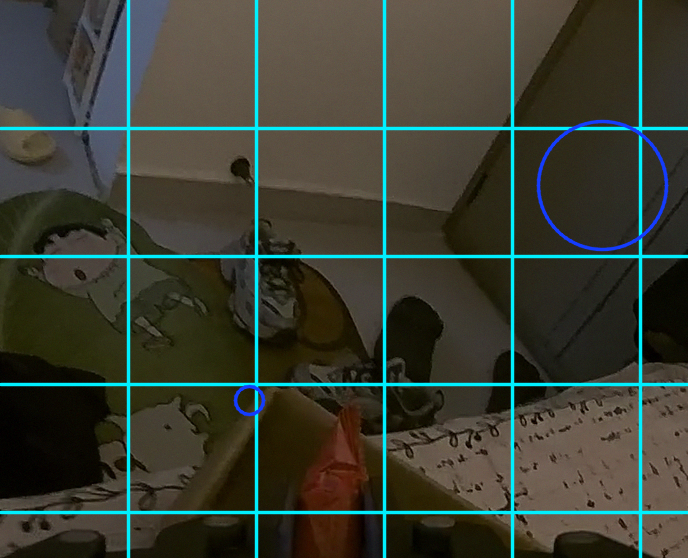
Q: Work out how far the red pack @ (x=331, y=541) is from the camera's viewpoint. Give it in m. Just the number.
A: 0.12
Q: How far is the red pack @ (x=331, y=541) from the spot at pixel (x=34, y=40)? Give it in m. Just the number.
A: 1.91
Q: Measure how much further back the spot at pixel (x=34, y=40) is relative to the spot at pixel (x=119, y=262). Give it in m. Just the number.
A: 0.54
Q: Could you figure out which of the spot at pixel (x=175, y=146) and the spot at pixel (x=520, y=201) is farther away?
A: spot at pixel (x=520, y=201)
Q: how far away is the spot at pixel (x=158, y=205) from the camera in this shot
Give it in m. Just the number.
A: 1.28
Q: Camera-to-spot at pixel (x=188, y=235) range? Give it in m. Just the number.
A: 1.25
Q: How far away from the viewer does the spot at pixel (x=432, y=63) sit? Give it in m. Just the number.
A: 1.38
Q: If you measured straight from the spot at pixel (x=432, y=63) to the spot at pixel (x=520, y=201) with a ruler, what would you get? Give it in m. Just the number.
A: 0.42
